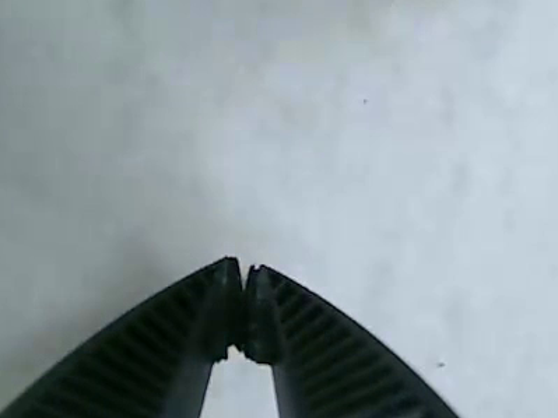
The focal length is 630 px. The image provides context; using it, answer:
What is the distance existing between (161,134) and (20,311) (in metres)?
0.050

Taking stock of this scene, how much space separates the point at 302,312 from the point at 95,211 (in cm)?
5.7

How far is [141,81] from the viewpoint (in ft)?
0.477

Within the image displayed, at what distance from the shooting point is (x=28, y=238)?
0.459 ft

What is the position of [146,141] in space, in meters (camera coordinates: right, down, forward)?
(-0.031, -0.016, 0.146)

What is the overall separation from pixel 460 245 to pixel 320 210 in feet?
0.129

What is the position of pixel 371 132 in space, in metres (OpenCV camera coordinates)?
(0.023, -0.020, 0.159)

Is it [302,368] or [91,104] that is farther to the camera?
[91,104]

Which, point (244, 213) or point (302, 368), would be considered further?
point (244, 213)

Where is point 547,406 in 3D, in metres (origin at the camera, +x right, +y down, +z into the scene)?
(0.072, 0.053, 0.174)

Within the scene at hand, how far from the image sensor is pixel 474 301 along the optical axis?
0.550ft

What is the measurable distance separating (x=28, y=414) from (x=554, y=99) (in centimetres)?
14.9

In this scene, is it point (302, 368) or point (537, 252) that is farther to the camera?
point (537, 252)

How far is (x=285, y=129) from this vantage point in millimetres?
154

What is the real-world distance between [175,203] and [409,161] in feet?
0.198

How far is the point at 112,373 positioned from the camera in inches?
3.86

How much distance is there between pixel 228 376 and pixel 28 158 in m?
0.069

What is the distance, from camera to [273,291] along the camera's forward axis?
121mm

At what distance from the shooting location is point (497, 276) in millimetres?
169

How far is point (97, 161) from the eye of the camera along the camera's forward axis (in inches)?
5.64

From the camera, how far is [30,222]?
140 millimetres
